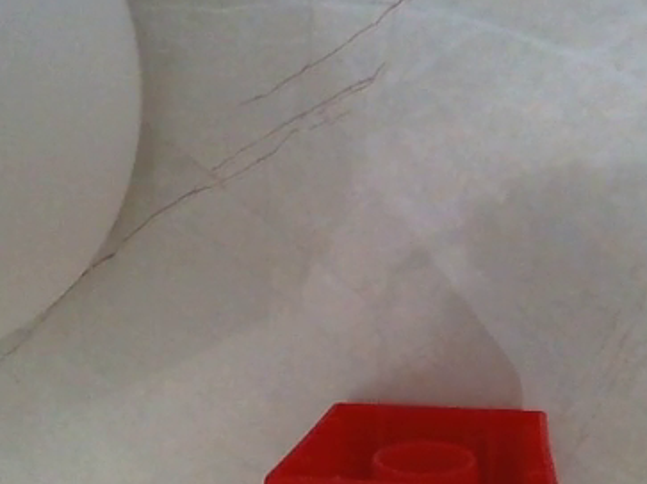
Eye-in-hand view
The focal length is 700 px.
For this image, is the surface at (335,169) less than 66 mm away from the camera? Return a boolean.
false

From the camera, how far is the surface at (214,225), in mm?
approx. 113 mm

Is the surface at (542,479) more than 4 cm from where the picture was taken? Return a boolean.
true

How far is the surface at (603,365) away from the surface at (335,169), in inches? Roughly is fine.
approx. 2 in

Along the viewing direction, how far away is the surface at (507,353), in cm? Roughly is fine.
approx. 10 cm

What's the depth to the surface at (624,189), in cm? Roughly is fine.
approx. 9 cm

